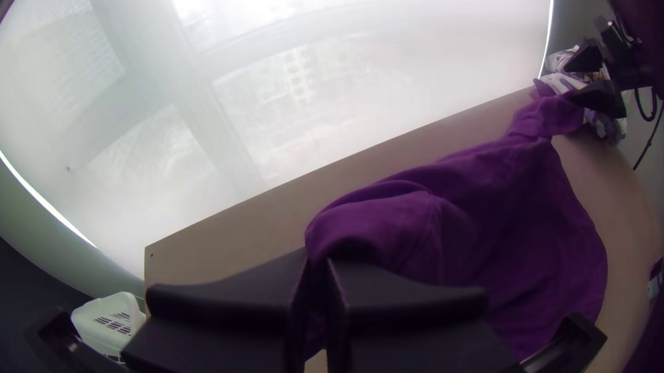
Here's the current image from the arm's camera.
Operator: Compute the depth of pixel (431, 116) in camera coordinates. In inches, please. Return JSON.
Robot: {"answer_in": 26.2}
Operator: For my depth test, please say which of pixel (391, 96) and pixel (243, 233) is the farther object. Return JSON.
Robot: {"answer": "pixel (391, 96)"}
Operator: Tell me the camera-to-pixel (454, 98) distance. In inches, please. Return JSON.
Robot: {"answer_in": 25.4}
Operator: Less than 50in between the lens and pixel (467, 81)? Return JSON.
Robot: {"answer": true}
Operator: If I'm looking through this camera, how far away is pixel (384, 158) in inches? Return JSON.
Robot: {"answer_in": 14.7}
